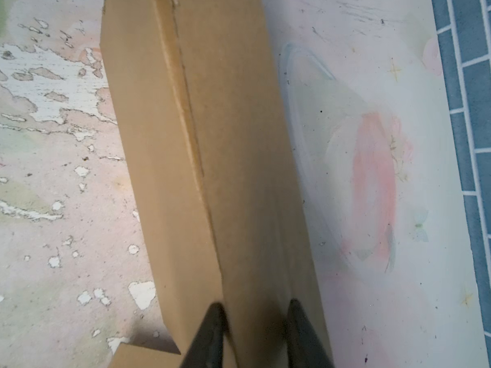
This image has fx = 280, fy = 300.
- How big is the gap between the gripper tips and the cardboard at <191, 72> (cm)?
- 7.7 cm
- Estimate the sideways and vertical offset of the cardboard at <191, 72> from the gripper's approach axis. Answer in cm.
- 1.6 cm to the left, 7.3 cm up
